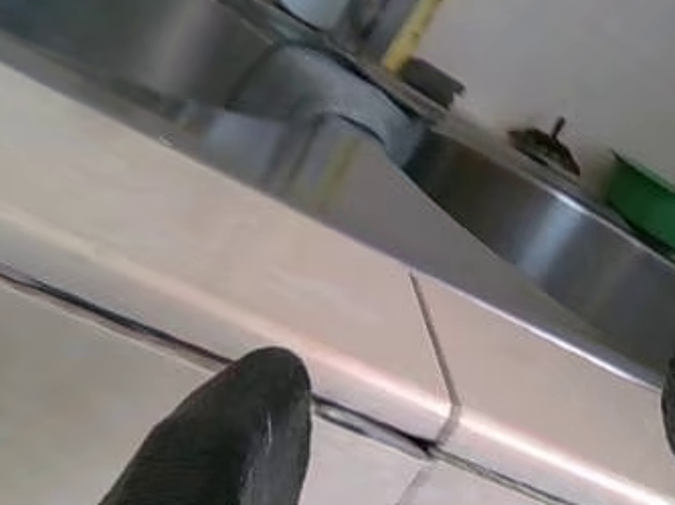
point x=393, y=132 ↔ point x=211, y=283 distance (inches): 15
point x=649, y=198 depth value (inches): 27
point x=211, y=283 vs point x=393, y=132 farther: point x=393, y=132
point x=65, y=338 depth (from camera) (inches): 6
range to point x=330, y=382 (inches): 7
point x=209, y=435-point x=152, y=336 closer to camera: point x=209, y=435
